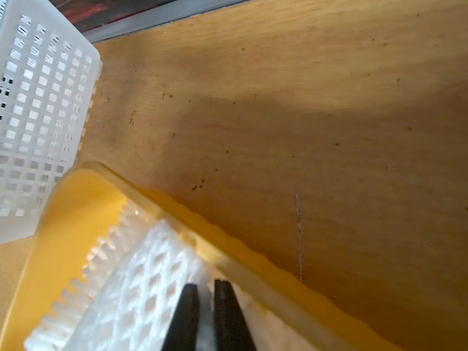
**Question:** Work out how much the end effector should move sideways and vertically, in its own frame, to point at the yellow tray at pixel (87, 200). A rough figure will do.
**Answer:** You'd move 8 cm left and 3 cm down.

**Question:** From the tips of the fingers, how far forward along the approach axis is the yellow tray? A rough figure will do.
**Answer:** Roughly 9 cm.

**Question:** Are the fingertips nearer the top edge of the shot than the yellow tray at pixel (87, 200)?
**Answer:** No.

